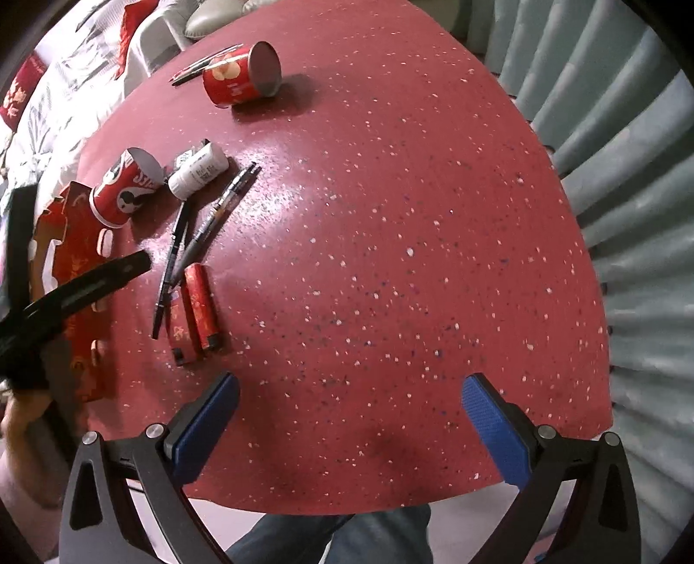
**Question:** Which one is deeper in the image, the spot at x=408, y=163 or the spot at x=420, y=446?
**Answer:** The spot at x=408, y=163.

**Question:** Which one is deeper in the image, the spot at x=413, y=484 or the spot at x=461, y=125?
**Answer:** The spot at x=461, y=125.

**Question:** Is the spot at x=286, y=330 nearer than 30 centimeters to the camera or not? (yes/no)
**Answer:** Yes.

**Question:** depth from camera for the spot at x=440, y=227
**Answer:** About 18.6 centimeters.

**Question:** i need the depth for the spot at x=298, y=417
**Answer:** About 18.9 centimeters.

